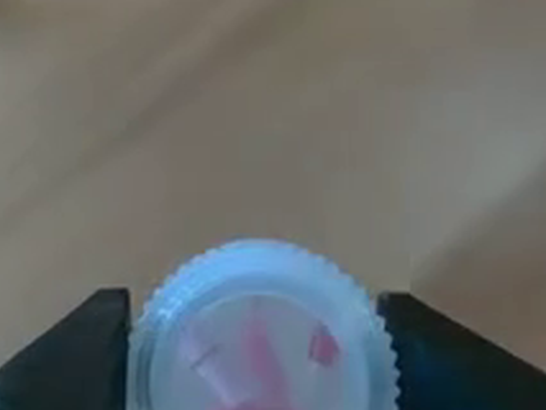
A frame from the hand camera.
- i need the depth for the point at <513, 172>
(Unit: centimetres)
- Close to 19.8cm.
- Guess how far the point at <406, 34> is from the lens. (Unit: centimetres)
- Approximately 19.8cm.
- distance from camera to the point at <167, 229>? (Unit: centimetres)
- Approximately 18.8cm.
- Would you say the point at <270, 119> sits under 30cm away from the camera? (Y/N)
- Y
- From the camera, how far is the point at <455, 183>? (Unit: centimetres)
- About 19.6cm.
- Looking at this photo, what's the depth of the point at <398, 96>? (Unit: centimetres)
- It's 19.7cm away.
